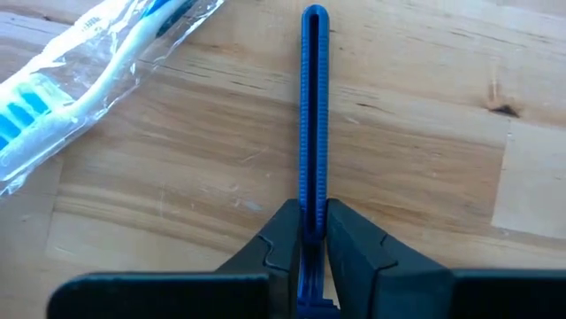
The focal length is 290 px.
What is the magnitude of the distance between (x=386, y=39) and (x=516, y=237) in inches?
3.83

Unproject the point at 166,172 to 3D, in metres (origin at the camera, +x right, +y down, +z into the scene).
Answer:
(-0.046, 0.005, 0.107)

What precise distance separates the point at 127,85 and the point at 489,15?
147 mm

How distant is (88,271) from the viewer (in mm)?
104

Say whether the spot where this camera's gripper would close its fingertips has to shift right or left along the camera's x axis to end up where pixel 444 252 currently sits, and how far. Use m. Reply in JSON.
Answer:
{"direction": "right", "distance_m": 0.052}

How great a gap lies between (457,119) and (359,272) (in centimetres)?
8.3

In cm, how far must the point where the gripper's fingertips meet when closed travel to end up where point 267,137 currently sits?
3.3

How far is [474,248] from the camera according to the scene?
0.379 ft

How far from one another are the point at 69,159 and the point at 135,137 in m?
0.03

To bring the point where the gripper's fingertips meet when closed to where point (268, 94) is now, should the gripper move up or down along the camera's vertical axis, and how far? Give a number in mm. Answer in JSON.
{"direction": "up", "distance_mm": 44}

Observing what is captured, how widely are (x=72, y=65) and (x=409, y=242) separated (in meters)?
0.14

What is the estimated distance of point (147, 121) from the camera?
0.11 meters

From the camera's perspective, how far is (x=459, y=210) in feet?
0.38

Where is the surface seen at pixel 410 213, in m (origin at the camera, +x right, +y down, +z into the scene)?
(0.048, 0.021, 0.114)

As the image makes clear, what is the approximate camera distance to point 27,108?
0.10 m

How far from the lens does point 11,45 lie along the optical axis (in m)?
0.10

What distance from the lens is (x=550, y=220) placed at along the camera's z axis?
118mm

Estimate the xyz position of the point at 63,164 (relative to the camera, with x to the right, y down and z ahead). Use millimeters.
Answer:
(-83, 2, 104)

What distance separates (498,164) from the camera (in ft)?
0.39

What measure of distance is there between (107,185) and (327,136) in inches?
3.27

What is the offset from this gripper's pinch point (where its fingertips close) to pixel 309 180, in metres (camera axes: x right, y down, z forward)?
(-0.003, -0.011, -0.006)

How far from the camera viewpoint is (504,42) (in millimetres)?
119
